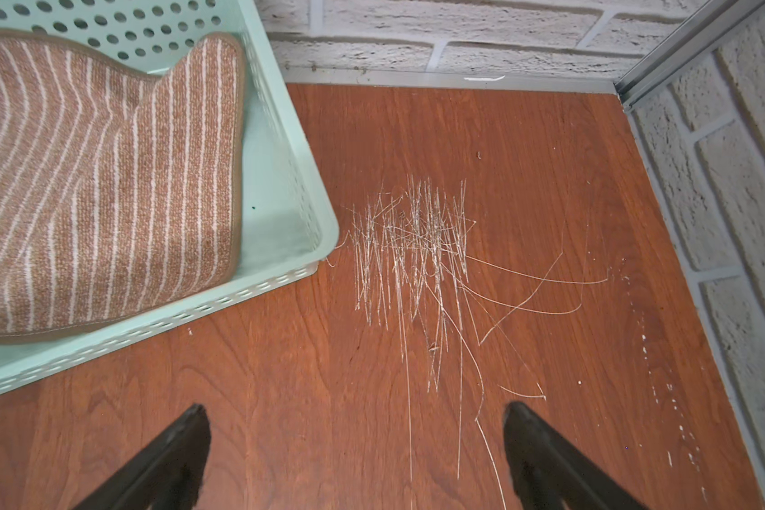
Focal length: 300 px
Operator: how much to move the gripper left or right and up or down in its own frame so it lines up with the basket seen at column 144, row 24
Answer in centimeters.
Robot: 18.6 cm left / 13.2 cm up
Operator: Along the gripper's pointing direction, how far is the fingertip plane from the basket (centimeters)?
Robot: ~24.2 cm
